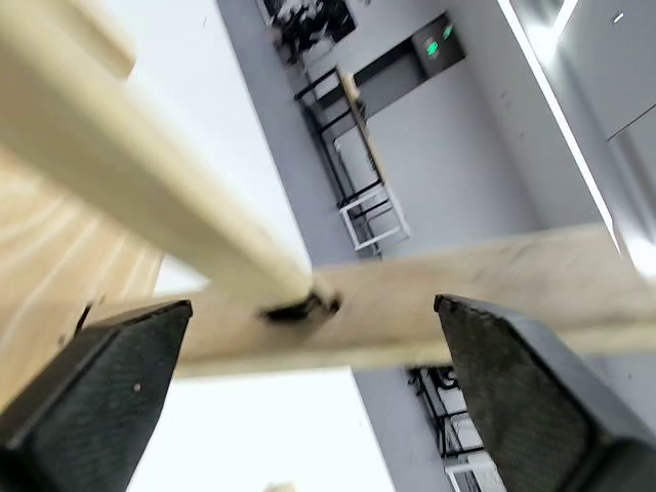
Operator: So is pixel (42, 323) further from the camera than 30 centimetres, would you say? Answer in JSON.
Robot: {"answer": false}
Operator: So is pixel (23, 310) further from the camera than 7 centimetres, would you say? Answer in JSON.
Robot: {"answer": true}
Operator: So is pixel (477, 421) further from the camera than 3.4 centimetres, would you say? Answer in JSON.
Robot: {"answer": true}
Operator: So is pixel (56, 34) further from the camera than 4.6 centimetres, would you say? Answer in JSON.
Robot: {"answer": true}
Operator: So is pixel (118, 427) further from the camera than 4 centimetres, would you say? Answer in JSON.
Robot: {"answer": true}
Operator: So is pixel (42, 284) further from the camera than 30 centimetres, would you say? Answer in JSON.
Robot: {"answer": false}
